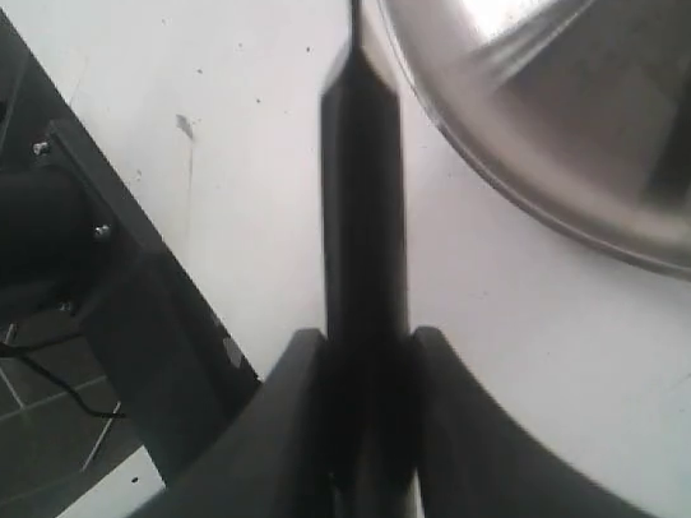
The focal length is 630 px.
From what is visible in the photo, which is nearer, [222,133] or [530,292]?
[530,292]

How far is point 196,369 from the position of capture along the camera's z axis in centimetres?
36.5

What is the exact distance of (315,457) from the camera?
80 millimetres

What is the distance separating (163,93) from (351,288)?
0.273 metres

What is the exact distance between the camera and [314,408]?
92 millimetres

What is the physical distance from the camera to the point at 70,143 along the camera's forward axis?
0.397m

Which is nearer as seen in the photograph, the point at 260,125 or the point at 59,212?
the point at 260,125

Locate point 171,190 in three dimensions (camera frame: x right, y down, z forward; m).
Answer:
(-0.098, -0.038, 0.354)

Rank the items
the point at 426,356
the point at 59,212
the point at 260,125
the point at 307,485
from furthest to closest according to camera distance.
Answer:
the point at 59,212 > the point at 260,125 > the point at 426,356 > the point at 307,485

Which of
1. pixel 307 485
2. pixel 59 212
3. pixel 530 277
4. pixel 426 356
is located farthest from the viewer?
pixel 59 212

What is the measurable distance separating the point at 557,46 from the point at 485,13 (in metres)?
0.030

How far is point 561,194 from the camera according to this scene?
0.213 meters

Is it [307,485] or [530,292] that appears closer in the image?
[307,485]

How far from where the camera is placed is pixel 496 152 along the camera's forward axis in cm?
22.2

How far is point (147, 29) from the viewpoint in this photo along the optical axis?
1.133 feet

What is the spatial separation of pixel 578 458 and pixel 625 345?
0.048 metres

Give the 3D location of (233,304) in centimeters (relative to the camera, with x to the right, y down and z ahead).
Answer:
(-5.9, 2.4, 33.7)

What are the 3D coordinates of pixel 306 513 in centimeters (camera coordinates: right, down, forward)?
(-0.4, 2.6, 6.7)

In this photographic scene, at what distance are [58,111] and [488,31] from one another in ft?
0.995

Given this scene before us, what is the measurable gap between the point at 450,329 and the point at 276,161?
11.7 cm

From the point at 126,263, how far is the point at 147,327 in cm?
4.0

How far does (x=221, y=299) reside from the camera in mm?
342

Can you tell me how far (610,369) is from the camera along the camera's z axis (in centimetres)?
22.5
